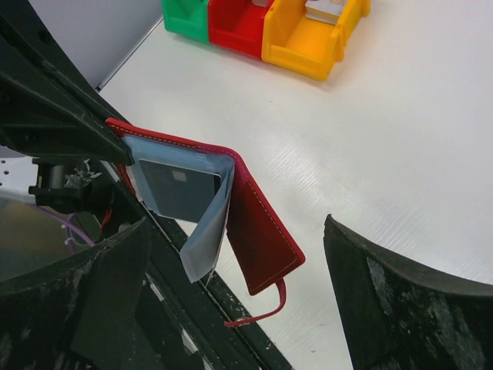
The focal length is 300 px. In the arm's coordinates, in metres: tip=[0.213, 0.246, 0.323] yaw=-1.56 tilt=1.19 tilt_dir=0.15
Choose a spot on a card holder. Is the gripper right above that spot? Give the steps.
Card holder: pixel (267, 253)
Spot straight below the gripper: (258, 235)
Gap right in the image ≈ 0.004 m
Gap up in the image ≈ -0.010 m
Image right, in the arm's axes = (cos(yaw), sin(yaw)) = (cos(-1.56), sin(-1.56)) = (0.011, -1.000)
Image up, in the arm's axes = (-sin(yaw), cos(yaw)) = (1.000, 0.011)
Move = gap right × image right + gap up × image up = 0.004 × (0.011, -1.000) + (-0.010) × (1.000, 0.011) = (-0.010, -0.004) m
Goal = tip + move = (0.213, 0.246) + (-0.010, -0.004) = (0.203, 0.242) m
Distance to move = √((-0.010)² + (-0.004)²) = 0.011 m
Lined up (within 0.02 m)? 0.011 < 0.02, so yes
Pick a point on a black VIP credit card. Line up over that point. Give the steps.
Black VIP credit card: pixel (183, 192)
Spot straight below the gripper: (258, 235)
Gap right in the image ≈ -0.054 m
Gap up in the image ≈ 0.033 m
Image right, in the arm's axes = (cos(yaw), sin(yaw)) = (cos(-1.56), sin(-1.56)) = (0.011, -1.000)
Image up, in the arm's axes = (-sin(yaw), cos(yaw)) = (1.000, 0.011)
Move = gap right × image right + gap up × image up = -0.054 × (0.011, -1.000) + 0.033 × (1.000, 0.011) = (0.032, 0.054) m
Goal = tip + move = (0.213, 0.246) + (0.032, 0.054) = (0.245, 0.300) m
Distance to move = √(0.032² + 0.054²) = 0.063 m
Lined up before the move (within 0.02 m)? 0.063 ≥ 0.02, so no
